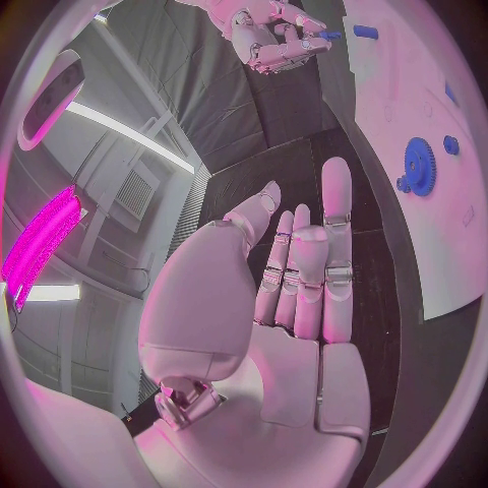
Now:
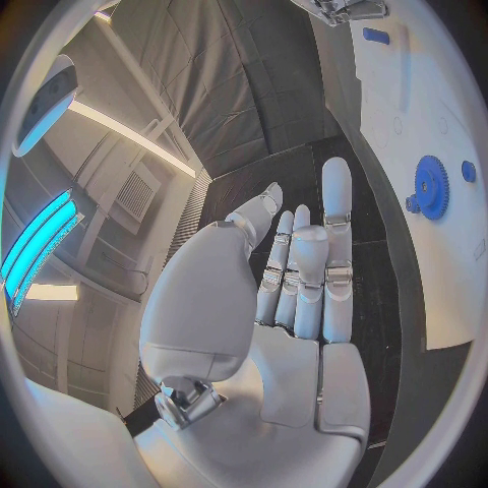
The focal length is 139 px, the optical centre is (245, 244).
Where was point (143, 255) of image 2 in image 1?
[144, 253]
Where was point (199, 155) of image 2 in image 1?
[198, 150]
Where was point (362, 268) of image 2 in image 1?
[360, 257]
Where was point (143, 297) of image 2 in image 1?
[145, 294]
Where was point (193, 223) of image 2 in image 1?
[193, 218]
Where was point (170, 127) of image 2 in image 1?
[168, 124]
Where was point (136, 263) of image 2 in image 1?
[137, 261]
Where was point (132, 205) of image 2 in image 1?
[132, 204]
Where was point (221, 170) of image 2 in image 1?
[220, 165]
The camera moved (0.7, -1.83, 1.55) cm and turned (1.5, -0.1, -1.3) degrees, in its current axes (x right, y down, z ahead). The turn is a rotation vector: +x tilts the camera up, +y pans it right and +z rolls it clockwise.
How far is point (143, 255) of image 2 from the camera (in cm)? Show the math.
In image 1: (144, 253)
Lens distortion: too large to triangulate
Depth by eye ≈ 164.8 cm
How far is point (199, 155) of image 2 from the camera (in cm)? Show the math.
In image 1: (198, 150)
Lens distortion: too large to triangulate
Depth by eye ≈ 129.6 cm
